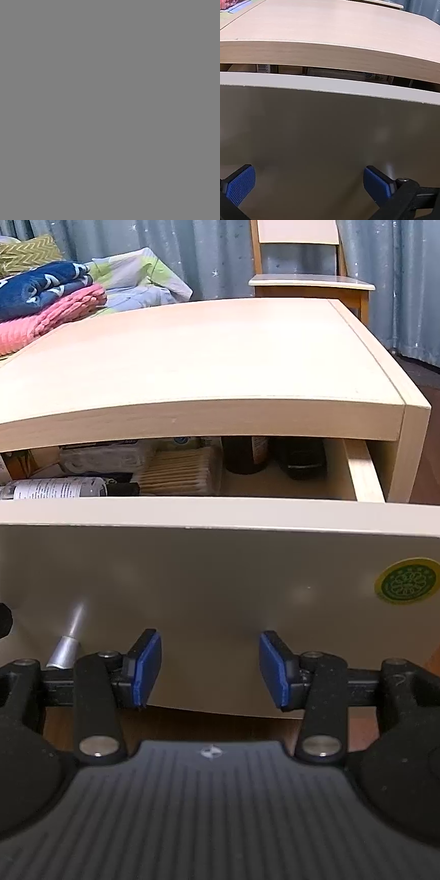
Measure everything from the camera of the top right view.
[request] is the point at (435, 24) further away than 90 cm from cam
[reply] No.
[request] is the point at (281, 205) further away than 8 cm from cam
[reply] Yes.
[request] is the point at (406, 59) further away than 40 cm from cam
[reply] No.
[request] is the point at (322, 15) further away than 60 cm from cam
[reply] No.
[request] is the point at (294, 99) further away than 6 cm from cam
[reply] Yes.
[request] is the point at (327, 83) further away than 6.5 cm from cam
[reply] Yes.
